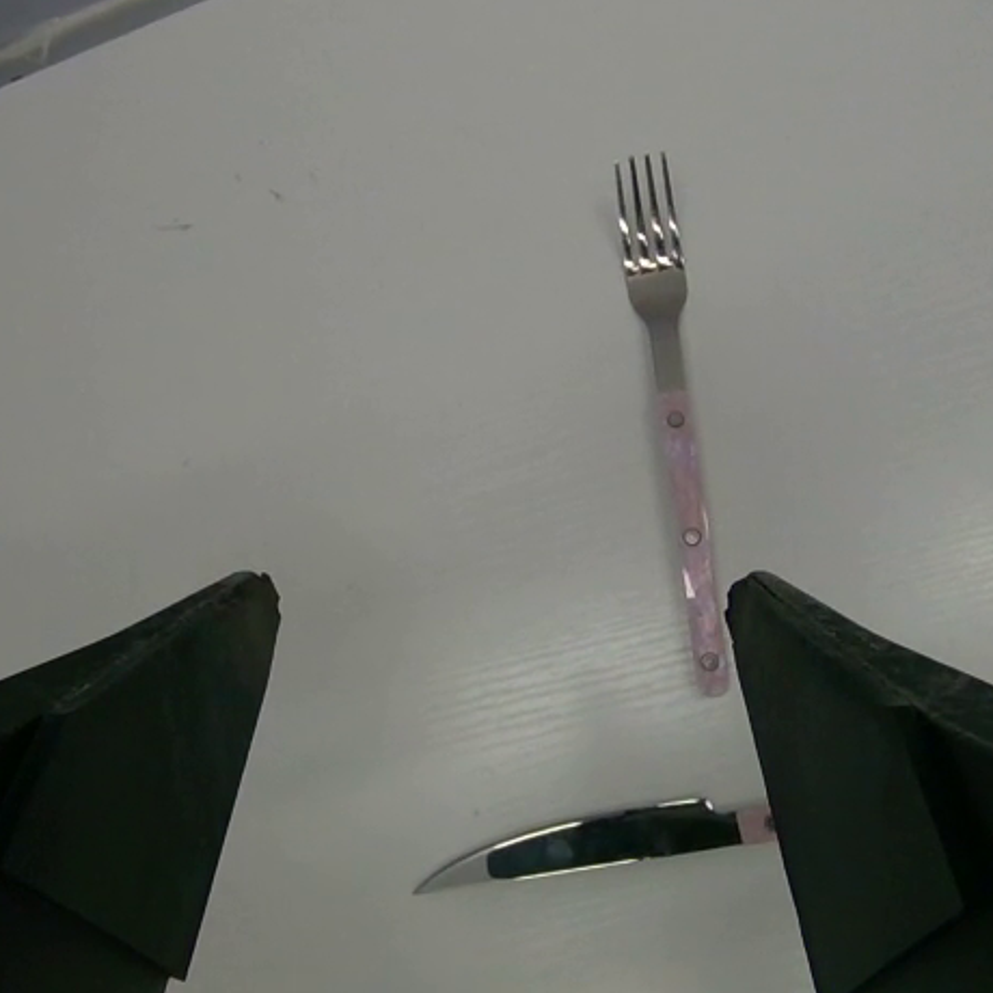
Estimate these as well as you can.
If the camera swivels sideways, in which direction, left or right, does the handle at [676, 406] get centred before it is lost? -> Right
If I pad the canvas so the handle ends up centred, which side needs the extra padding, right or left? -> Right
